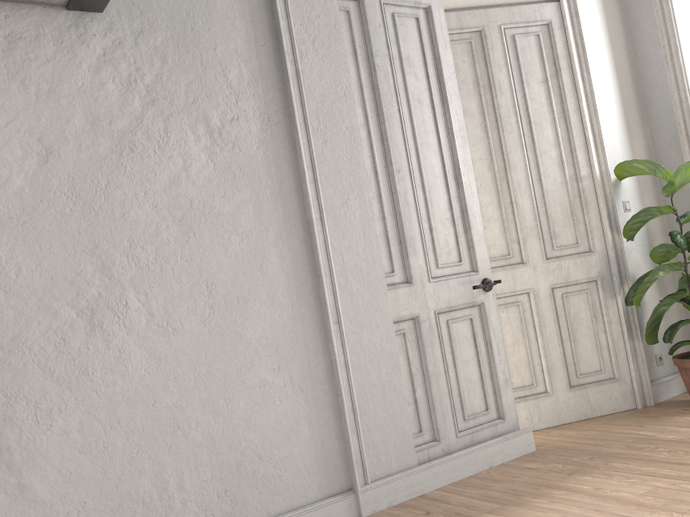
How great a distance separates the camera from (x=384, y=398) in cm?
362

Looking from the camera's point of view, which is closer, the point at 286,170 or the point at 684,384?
the point at 286,170

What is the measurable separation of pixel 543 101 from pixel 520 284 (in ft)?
4.11

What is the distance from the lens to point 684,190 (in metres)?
5.00

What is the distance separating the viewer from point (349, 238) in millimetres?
3641

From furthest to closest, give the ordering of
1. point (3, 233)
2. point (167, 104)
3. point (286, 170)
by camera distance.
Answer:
point (286, 170) → point (167, 104) → point (3, 233)

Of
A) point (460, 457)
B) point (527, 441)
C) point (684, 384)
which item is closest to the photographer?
point (460, 457)

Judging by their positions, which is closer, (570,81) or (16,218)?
(16,218)

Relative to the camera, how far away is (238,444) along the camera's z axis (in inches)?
125

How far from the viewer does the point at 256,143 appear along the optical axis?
3.43 metres

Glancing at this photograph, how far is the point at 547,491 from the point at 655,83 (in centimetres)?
321

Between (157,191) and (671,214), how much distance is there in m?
3.74

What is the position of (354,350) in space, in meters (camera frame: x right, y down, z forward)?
(0.05, 0.46, 3.57)

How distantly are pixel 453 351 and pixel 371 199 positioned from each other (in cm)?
96

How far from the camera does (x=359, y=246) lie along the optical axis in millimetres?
3669

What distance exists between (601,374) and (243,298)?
8.72ft

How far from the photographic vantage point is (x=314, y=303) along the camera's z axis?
3480 mm

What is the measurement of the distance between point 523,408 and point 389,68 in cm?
229

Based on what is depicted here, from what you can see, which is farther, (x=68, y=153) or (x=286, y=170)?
(x=286, y=170)

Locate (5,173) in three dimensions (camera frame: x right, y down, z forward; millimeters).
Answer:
(-1330, -334, 2815)

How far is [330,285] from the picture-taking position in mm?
3538

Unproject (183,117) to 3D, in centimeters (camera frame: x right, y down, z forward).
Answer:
(-73, -64, 324)

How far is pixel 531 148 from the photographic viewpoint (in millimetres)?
4745
